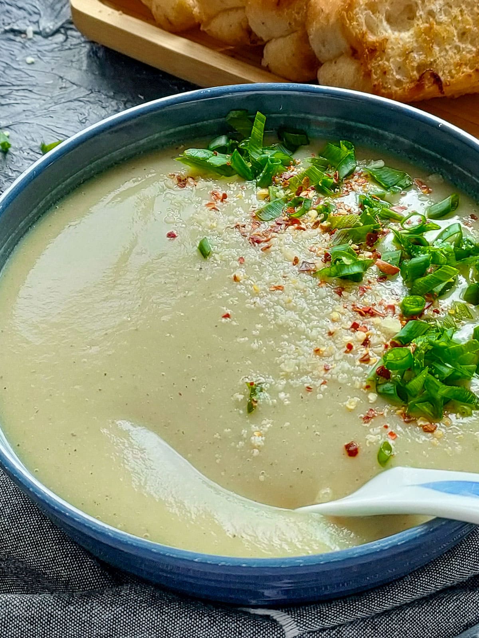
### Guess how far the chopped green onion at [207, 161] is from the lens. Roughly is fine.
15 in

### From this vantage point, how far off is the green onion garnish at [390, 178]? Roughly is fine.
15 in

